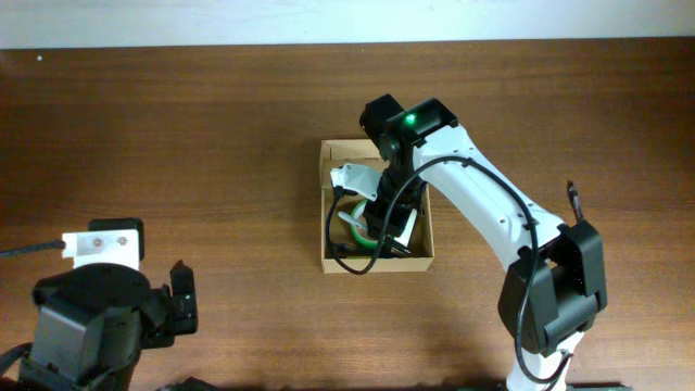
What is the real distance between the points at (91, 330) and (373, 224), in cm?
49.8
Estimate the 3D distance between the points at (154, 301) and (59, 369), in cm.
13.1
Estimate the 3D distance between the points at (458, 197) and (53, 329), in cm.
39.2
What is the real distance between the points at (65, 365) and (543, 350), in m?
0.417
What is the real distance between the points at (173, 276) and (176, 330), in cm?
5.9
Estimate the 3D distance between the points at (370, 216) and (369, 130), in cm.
12.1
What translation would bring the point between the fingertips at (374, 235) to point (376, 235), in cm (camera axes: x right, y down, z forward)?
0.3, -0.1, -1.3
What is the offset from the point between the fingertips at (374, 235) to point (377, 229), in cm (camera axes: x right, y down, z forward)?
0.5, -0.9, -0.9
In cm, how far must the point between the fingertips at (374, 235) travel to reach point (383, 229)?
3.3
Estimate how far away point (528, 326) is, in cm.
48.6
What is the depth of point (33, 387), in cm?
34.2
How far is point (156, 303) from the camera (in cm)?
46.1
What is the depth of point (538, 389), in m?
0.607
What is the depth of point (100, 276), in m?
0.356
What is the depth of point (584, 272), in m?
0.473
